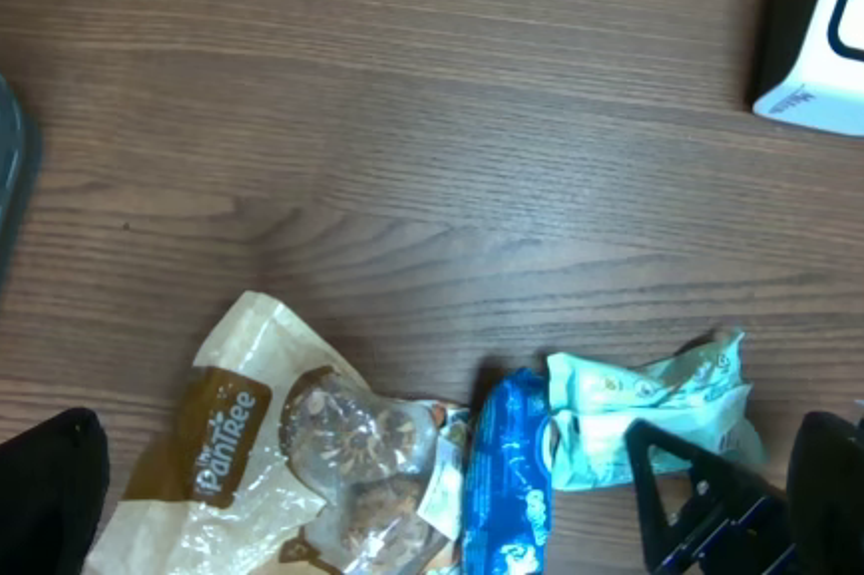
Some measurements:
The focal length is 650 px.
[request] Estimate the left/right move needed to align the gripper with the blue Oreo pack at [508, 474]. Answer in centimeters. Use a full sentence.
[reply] The off-center distance of the blue Oreo pack at [508, 474] from the gripper centerline is 3.7 cm right.
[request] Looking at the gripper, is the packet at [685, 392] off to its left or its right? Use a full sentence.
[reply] Measured against the claw, the packet at [685, 392] lies right.
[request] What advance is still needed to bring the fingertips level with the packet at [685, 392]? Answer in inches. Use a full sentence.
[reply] Looking down the gripper's axis, the fingertips are behind the packet at [685, 392] by 8.2 in.
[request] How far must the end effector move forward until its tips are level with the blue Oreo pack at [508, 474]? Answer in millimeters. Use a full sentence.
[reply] The forward distance from the fingertips along the gripper's pointing direction to the blue Oreo pack at [508, 474] is 182 mm.
